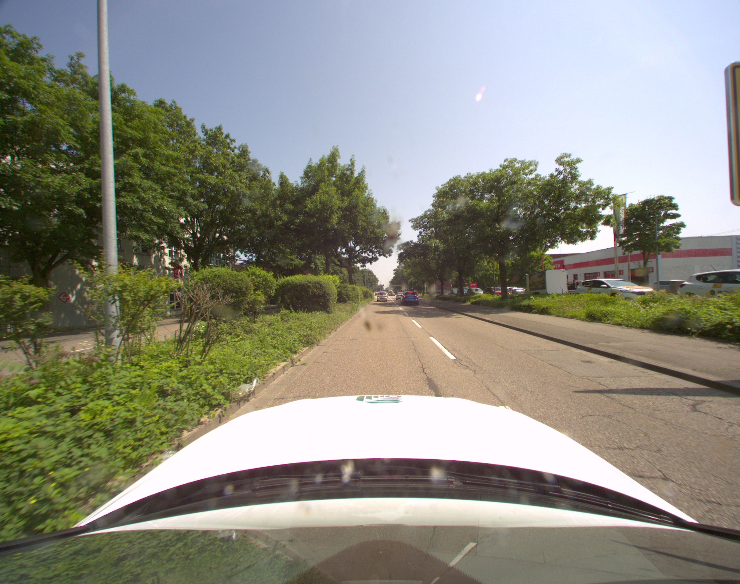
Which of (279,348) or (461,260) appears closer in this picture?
(279,348)

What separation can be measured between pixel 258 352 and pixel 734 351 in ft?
31.4

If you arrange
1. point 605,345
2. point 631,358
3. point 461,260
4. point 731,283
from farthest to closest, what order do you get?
point 461,260, point 731,283, point 605,345, point 631,358

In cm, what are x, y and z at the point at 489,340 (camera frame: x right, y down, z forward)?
(358, 153, 866)

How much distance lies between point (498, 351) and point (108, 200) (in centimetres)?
824

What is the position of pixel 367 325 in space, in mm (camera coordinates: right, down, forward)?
(-381, 1586, 12694)

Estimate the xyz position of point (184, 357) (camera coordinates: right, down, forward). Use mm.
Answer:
(-2674, 931, 3891)

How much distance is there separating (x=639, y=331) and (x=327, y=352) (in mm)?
9193

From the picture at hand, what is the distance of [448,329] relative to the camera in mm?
11166

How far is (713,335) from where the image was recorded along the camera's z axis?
7.01m

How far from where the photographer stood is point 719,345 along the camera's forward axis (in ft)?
20.1

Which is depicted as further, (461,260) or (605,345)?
(461,260)

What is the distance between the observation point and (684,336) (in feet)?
23.8

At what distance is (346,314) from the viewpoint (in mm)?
15693

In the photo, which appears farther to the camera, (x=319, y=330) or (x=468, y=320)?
(x=468, y=320)

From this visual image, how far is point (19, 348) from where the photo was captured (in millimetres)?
3976

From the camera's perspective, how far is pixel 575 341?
299 inches

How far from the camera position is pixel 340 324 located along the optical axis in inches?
476

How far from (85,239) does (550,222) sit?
25910mm

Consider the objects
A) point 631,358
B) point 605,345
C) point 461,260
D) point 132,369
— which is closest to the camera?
point 132,369

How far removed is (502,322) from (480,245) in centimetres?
1313

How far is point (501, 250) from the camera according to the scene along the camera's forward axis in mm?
22167

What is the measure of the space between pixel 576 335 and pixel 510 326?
2922 millimetres
